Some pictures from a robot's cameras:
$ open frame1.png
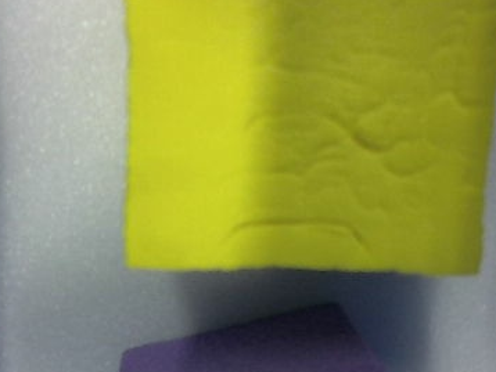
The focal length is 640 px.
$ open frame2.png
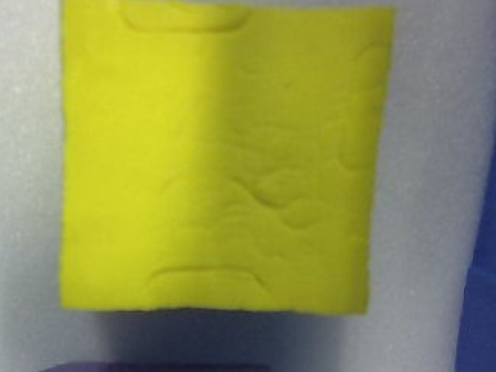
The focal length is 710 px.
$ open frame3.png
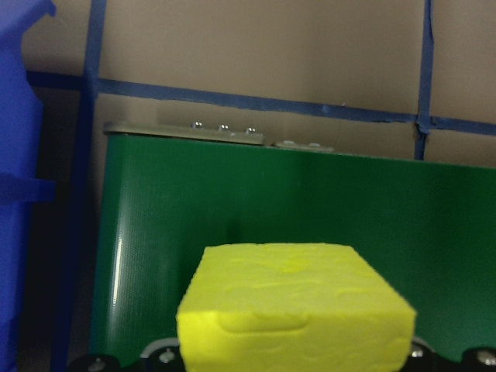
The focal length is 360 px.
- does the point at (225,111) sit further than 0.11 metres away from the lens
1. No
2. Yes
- 2. Yes
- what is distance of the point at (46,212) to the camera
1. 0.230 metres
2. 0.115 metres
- 1. 0.230 metres
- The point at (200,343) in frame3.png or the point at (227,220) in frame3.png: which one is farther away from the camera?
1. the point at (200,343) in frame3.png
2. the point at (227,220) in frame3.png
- 2. the point at (227,220) in frame3.png
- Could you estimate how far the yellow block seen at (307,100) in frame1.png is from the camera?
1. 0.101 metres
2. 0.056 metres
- 1. 0.101 metres
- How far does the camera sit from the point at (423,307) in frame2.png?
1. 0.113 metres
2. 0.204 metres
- 2. 0.204 metres
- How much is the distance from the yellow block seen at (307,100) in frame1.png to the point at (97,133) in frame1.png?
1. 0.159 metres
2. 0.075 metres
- 2. 0.075 metres
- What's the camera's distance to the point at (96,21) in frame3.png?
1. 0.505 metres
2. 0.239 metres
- 2. 0.239 metres
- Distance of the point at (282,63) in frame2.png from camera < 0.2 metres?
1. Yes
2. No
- 1. Yes
